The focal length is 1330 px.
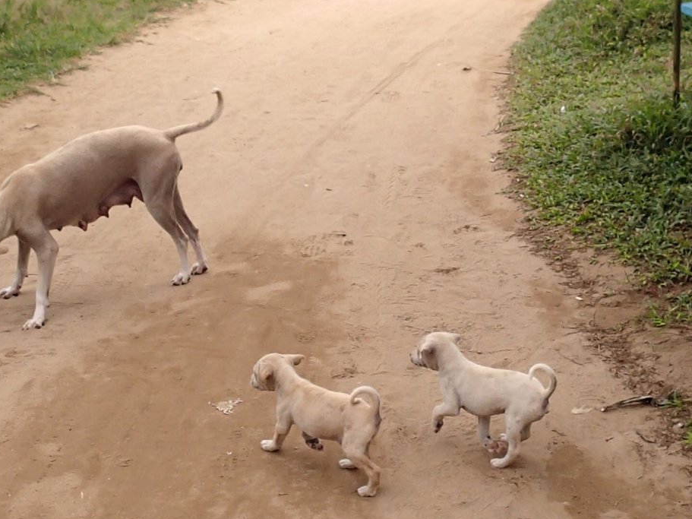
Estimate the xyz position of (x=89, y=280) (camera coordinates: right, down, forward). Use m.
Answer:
(-1.18, 0.10, 6.25)

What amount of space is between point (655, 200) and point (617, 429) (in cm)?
218

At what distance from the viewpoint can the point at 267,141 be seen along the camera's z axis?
8.22 metres

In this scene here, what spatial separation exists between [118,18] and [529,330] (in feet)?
23.3

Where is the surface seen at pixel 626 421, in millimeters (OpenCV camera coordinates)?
(963, 555, 4494)

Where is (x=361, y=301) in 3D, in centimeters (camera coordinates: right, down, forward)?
(7, 18, 570)

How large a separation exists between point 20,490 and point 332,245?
94.5 inches

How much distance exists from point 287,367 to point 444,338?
20.9 inches

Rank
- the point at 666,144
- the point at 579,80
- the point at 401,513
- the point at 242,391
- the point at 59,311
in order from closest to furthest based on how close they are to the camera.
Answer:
the point at 401,513 < the point at 242,391 < the point at 59,311 < the point at 666,144 < the point at 579,80

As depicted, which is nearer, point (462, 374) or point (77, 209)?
point (462, 374)

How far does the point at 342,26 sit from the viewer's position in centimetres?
1125

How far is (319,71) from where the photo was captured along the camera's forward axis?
32.3 ft

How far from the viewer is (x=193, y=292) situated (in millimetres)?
5947

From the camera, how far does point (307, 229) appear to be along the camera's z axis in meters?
6.68

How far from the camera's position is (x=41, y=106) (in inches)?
361

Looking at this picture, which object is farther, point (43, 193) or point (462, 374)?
point (43, 193)

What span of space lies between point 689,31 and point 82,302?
5.19m

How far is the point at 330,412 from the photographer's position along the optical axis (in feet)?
13.8

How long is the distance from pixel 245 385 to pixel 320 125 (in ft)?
12.3

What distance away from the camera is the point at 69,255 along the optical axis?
6615mm

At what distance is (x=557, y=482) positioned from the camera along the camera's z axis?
4.16 meters

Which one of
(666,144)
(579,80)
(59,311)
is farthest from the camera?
(579,80)
